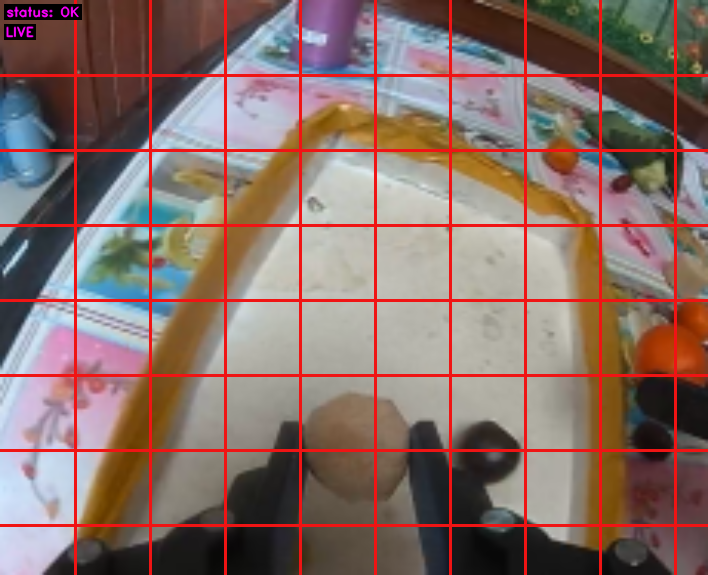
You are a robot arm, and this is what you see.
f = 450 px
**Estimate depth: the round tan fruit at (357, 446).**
10.7 centimeters

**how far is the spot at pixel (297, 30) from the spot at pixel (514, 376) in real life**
36.5 centimeters

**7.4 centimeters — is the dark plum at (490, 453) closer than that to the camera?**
nope

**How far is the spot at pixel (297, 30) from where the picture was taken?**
38.2 centimeters

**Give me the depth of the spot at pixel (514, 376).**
21.7 centimeters

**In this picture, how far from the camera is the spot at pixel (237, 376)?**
18.6 centimeters

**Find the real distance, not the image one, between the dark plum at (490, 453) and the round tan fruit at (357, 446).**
8.4 centimeters

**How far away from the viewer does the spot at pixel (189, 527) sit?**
7.0 centimeters

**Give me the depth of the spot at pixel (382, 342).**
21.5 centimeters

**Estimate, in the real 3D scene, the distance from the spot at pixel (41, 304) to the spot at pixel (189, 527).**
17.5 centimeters

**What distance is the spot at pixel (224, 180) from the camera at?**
26.8 centimeters

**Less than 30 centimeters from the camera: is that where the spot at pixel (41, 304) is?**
yep

